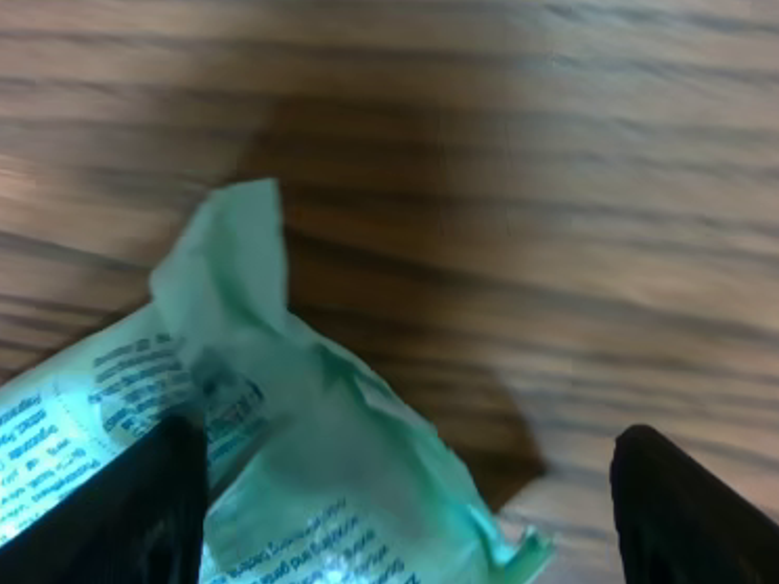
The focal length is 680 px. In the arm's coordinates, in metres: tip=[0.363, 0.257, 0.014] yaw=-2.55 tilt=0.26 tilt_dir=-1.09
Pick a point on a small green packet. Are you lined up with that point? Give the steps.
Small green packet: pixel (350, 511)
Spot straight below the gripper: (427, 394)
Error right in the image ~ -0.011 m
Error up in the image ~ -0.007 m
Image right, in the arm's axes = (cos(yaw), sin(yaw)) = (cos(-2.55), sin(-2.55)) = (-0.830, -0.558)
Image up, in the arm's axes = (-sin(yaw), cos(yaw)) = (0.558, -0.830)
Move = error right * image right + error up * image up = -0.011 * (-0.830, -0.558) + (-0.007) * (0.558, -0.830) = (0.005, 0.012) m
Target = tip + move = (0.363, 0.257) + (0.005, 0.012) = (0.368, 0.269) m
Distance to move = sqrt(0.005**2 + 0.012**2) = 0.013 m
Lined up (within 0.02 m)? 0.013 < 0.02, so yes
